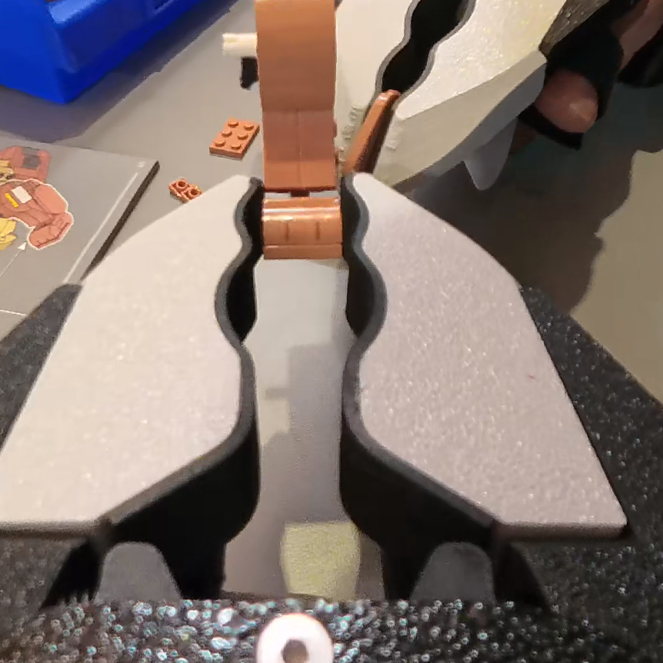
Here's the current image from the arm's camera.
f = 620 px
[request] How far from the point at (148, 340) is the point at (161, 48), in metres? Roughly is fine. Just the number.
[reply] 0.31
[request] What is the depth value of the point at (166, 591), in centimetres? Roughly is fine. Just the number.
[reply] 6
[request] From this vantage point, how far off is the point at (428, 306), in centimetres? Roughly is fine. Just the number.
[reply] 9
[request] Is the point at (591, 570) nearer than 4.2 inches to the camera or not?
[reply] yep
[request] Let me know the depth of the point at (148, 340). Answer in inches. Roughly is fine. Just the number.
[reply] 3
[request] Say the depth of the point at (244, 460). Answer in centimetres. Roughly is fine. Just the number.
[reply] 8
